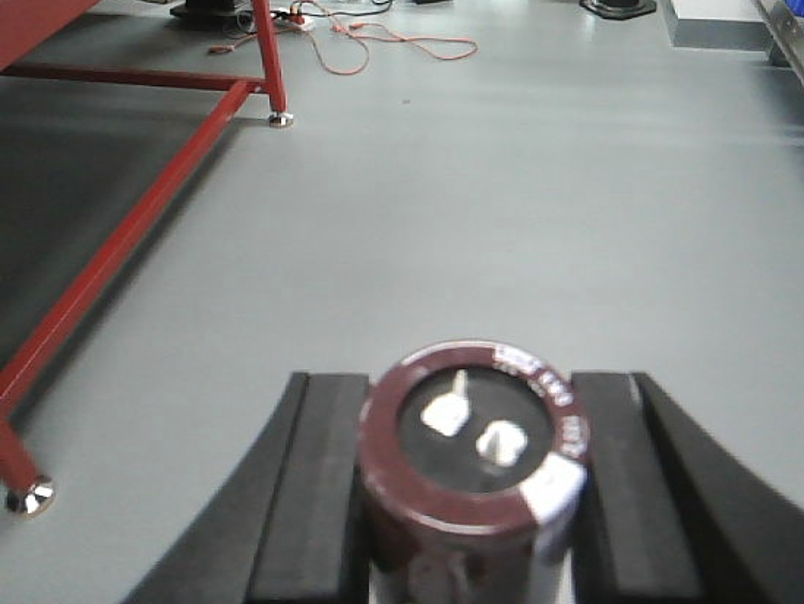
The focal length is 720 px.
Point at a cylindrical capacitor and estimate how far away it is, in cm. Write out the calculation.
Location: (473, 442)
Edges: (362, 472), (585, 472)
Apparent span = 585 - 362 = 223 px
Real span ≈ 2.9 cm
Distance from the camera = focal length * real span / apparent span = 720 * 2.9 / 223 = 9.4 cm
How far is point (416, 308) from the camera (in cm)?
164.6
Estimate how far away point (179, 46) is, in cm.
269.8
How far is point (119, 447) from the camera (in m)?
1.375
